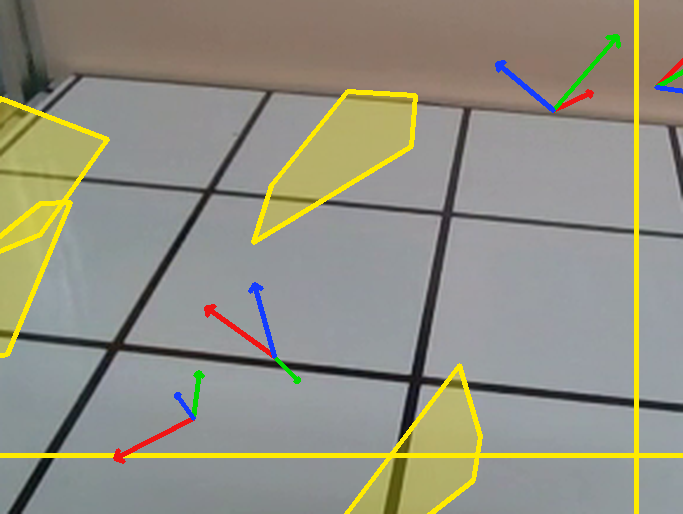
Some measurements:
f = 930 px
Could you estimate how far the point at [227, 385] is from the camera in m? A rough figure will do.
0.30 m
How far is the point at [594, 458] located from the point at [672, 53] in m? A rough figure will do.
0.27 m
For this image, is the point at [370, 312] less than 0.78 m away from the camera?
yes
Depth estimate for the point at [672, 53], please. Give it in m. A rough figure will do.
0.46 m
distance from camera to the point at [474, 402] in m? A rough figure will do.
0.29 m
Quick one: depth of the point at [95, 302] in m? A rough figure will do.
0.33 m
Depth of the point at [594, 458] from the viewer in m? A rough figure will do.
0.27 m
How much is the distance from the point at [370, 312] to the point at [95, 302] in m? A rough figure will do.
0.10 m
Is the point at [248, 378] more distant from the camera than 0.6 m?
no
